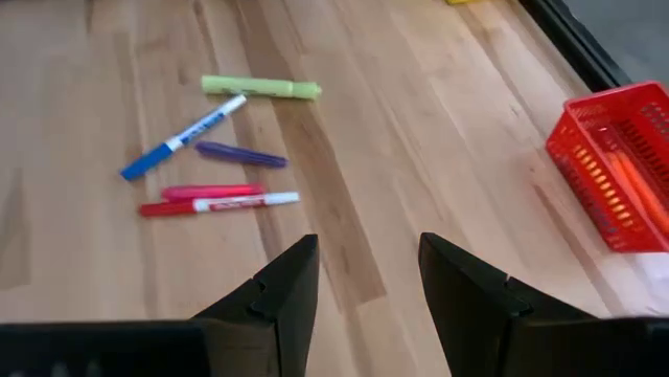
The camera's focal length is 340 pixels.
- If the green marker near <216, 84> were pushed sideways toward the image's nearest edge, would it go right or left?
A. left
B. right
- A. left
- Drag the light-blue marker near <152, 158> horizontally toward the nearest side edge of the frame. Which of its sides is at the back, left or right?
A. left
B. right
- B. right
